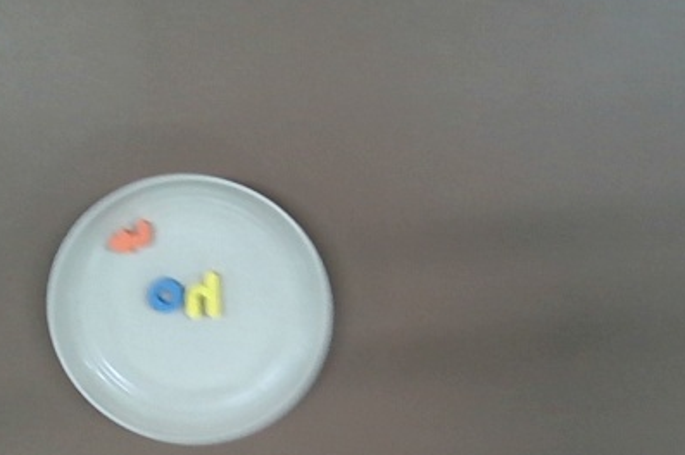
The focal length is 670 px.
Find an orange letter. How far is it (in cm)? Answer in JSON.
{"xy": [130, 235], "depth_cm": 46.7}
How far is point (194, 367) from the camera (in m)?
0.506
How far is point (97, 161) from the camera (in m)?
0.461
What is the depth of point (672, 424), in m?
0.545
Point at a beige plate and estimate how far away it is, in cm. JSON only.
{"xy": [249, 376], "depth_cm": 51.1}
